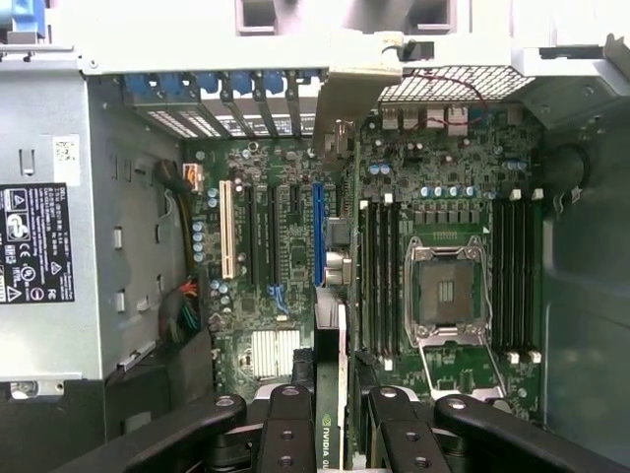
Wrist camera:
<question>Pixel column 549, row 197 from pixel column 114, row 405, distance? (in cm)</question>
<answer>37.1 cm</answer>
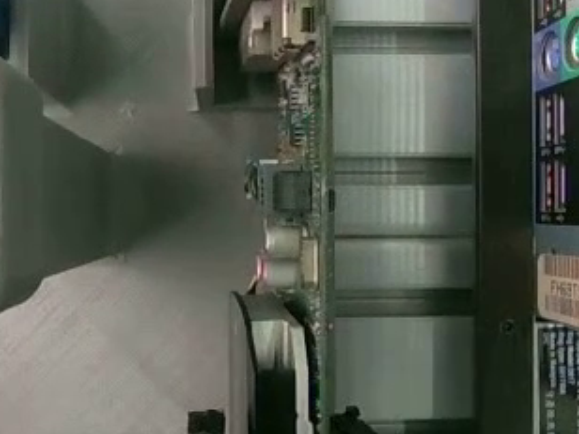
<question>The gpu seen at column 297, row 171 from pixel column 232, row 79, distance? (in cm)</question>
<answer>5.7 cm</answer>
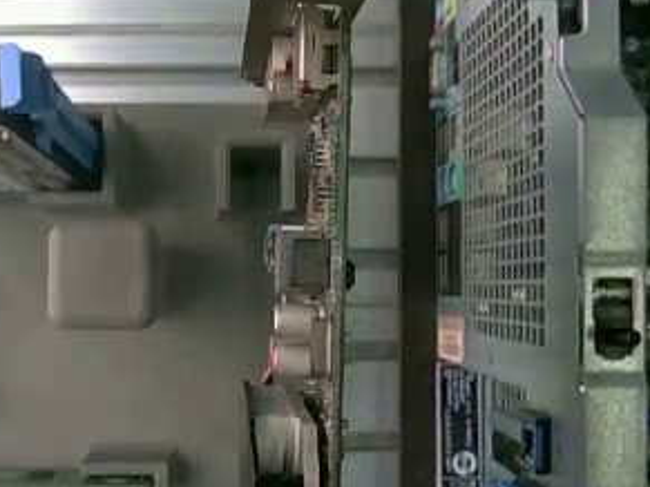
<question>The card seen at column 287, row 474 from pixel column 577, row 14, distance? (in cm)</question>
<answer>16.2 cm</answer>
